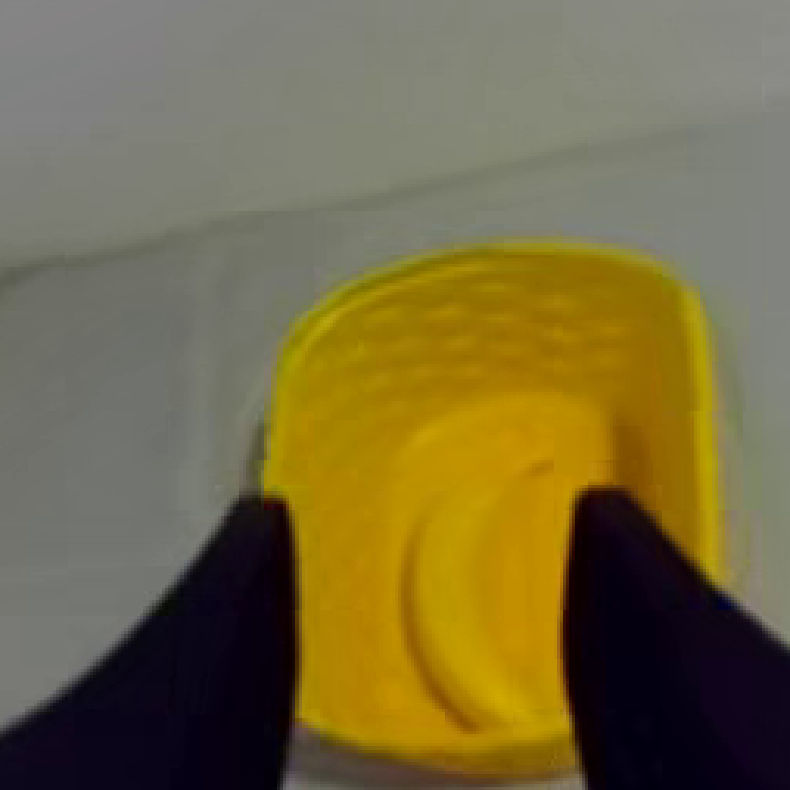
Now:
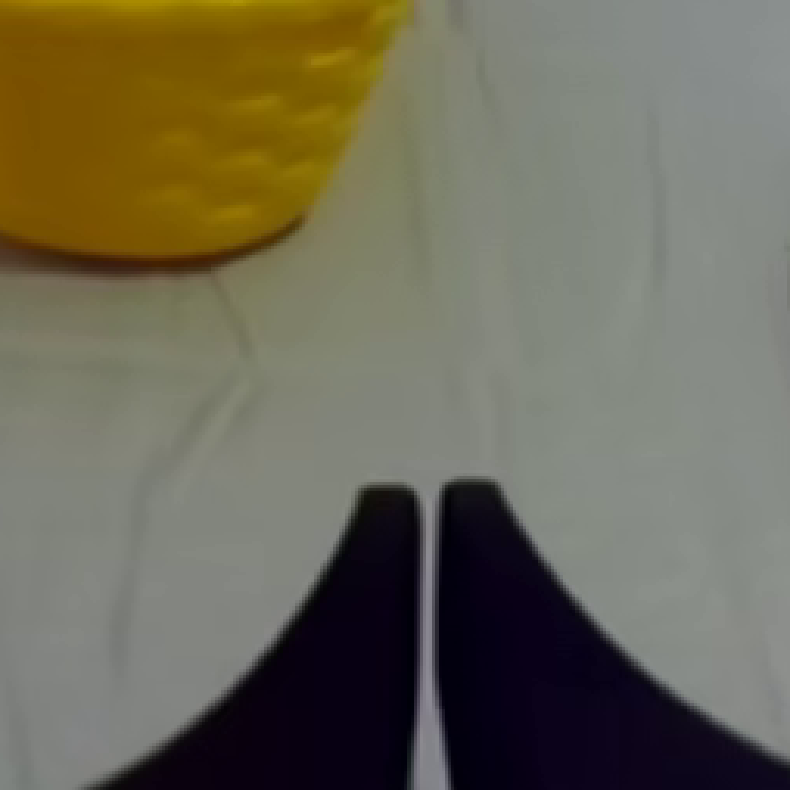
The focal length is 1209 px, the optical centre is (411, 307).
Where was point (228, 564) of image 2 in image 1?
out of view
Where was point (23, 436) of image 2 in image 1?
out of view
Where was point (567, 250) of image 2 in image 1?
out of view
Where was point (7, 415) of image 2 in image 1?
out of view
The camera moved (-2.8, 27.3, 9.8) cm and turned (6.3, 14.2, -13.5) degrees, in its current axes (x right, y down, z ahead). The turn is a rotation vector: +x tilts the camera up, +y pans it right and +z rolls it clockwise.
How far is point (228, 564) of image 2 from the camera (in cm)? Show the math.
Same point in image 1: out of view, so can't triangulate
Estimated depth: about 31.7 cm
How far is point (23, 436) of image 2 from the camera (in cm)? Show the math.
Same point in image 1: out of view, so can't triangulate
Estimated depth: about 33.8 cm
